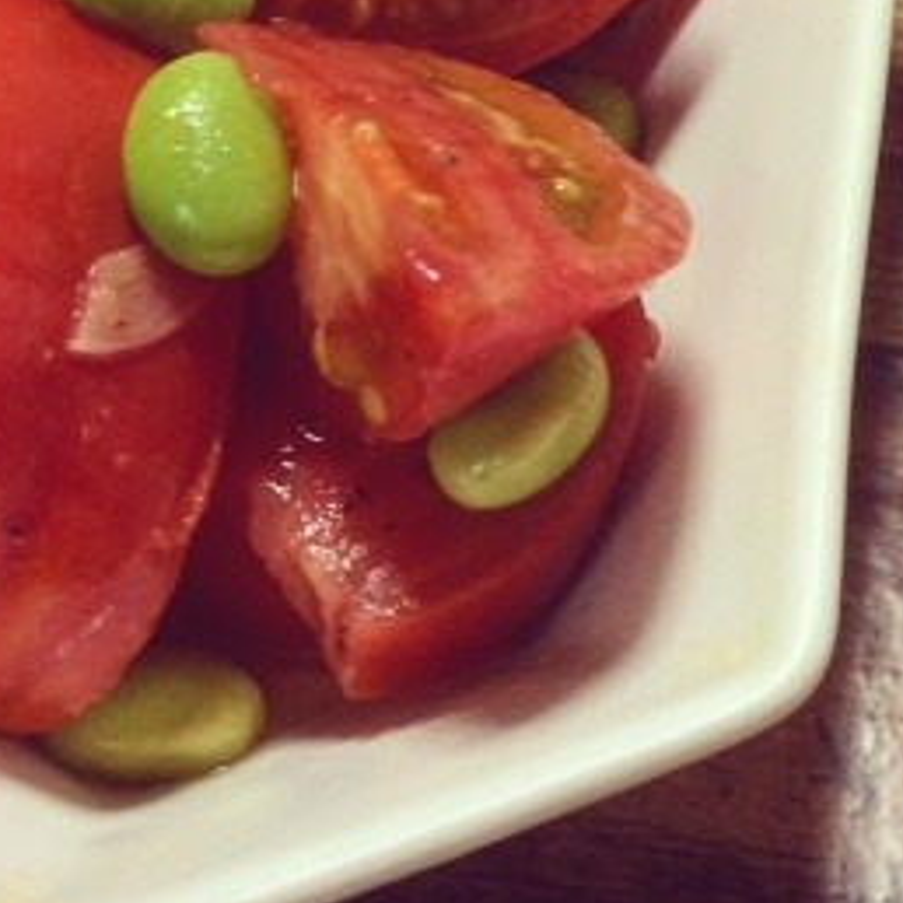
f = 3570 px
[INFO] the green edamame bean at (208, 166) breadth: 1.1 cm
[INFO] the green edamame bean at (208, 166) depth from viewpoint: 24.4 cm
[INFO] the sliced red tomato at (1, 376) depth value: 24.5 cm
